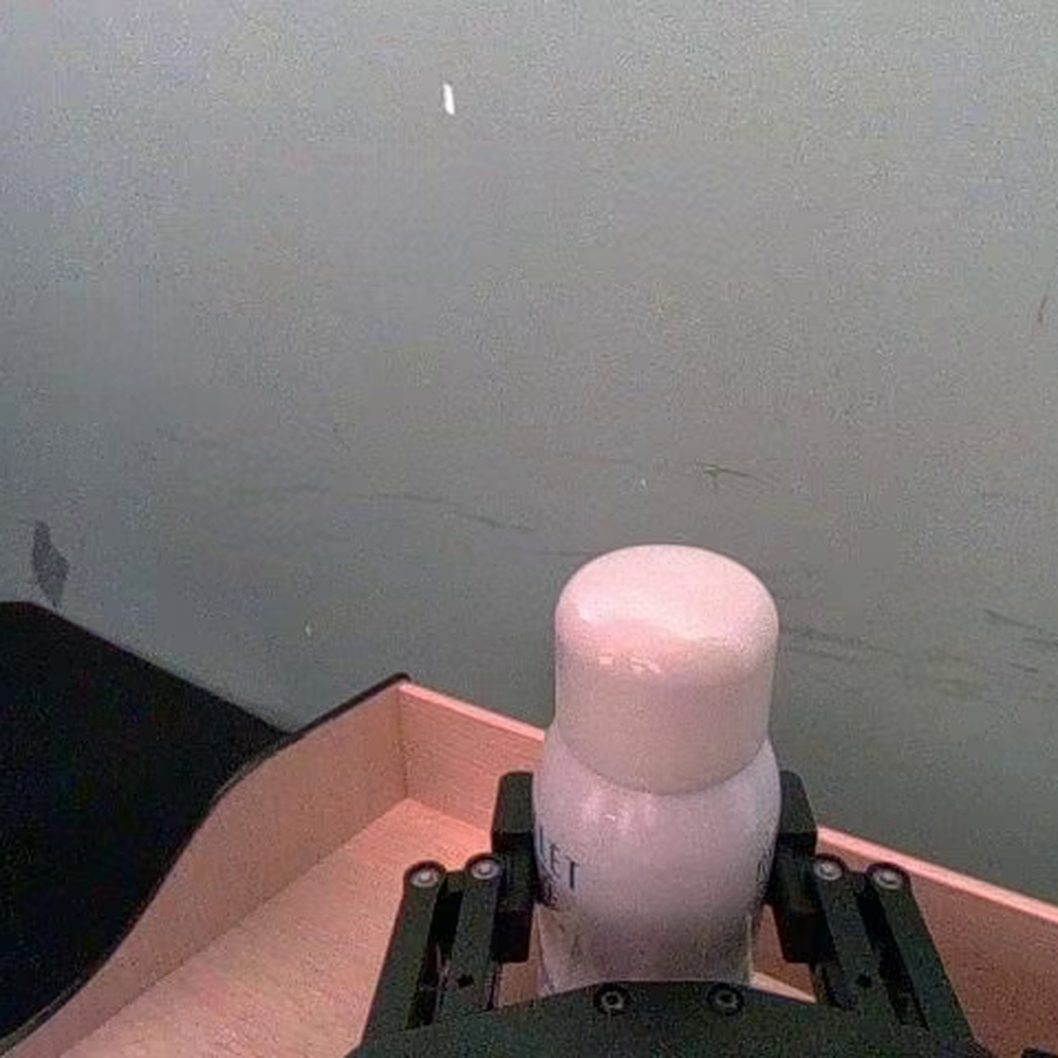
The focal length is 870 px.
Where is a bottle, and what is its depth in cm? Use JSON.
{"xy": [655, 787], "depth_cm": 12.6}
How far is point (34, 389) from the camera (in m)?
0.636
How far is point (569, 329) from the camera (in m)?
0.357
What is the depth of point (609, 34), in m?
0.309
